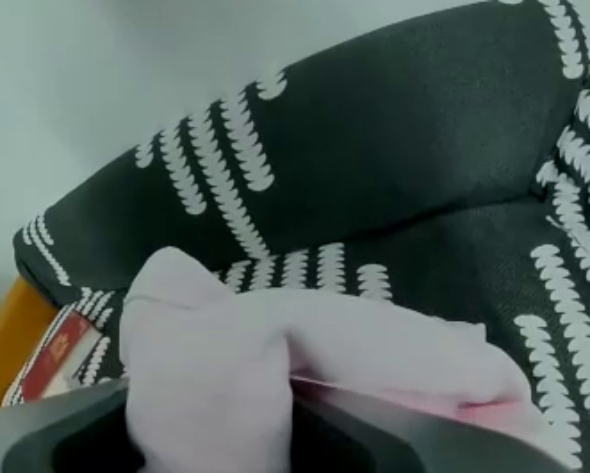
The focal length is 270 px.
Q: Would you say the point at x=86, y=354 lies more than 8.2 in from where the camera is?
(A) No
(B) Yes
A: B
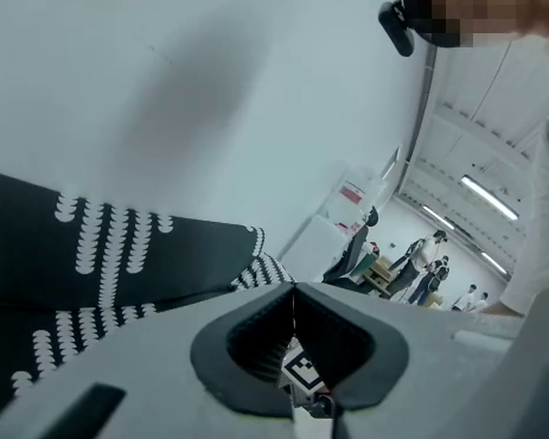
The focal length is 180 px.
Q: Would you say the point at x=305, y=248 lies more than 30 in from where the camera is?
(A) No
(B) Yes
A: B
